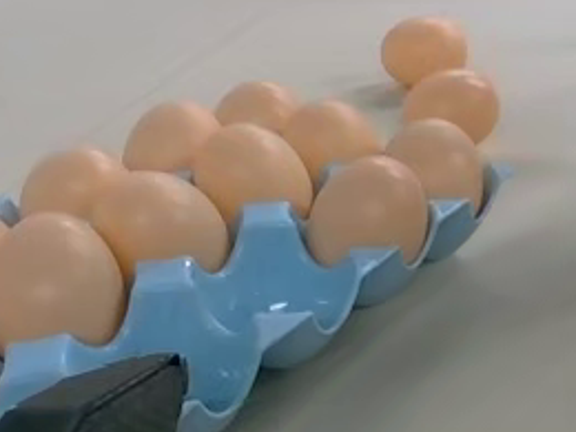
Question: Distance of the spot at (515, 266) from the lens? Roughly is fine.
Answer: about 329 millimeters

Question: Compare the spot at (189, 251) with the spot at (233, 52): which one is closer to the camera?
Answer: the spot at (189, 251)

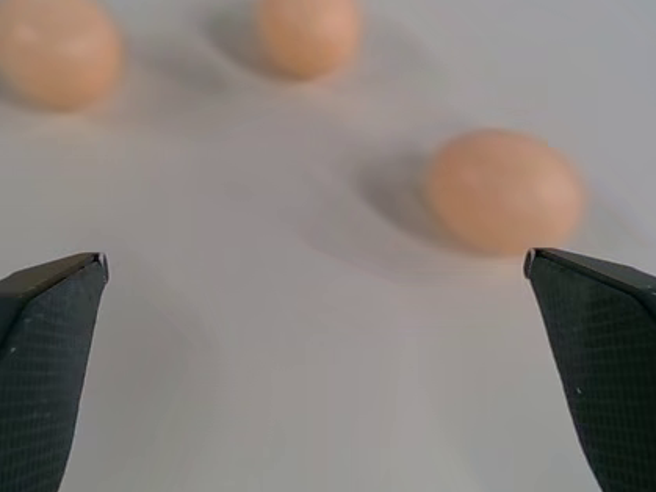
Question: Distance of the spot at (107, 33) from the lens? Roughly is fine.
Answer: about 202 millimeters

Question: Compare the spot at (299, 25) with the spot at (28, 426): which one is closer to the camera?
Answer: the spot at (28, 426)

